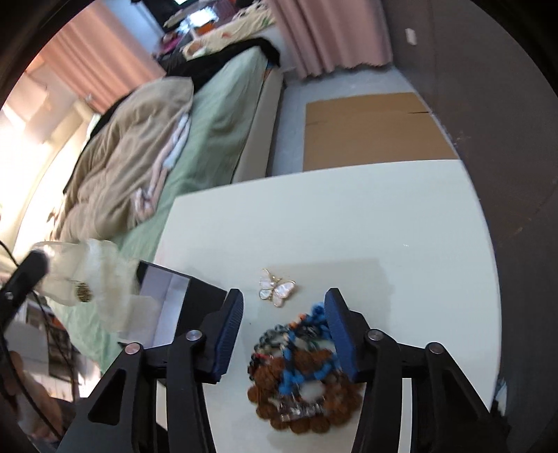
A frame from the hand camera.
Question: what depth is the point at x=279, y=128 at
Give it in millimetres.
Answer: ~1070 mm

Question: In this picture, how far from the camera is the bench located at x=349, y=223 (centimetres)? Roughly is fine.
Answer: ~21 cm

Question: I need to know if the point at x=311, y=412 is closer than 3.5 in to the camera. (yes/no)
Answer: no

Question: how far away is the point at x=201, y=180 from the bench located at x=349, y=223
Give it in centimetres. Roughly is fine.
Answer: ~35 cm

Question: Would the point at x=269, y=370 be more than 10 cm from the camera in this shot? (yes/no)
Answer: yes

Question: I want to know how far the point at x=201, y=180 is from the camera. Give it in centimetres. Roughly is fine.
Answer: ~44 cm

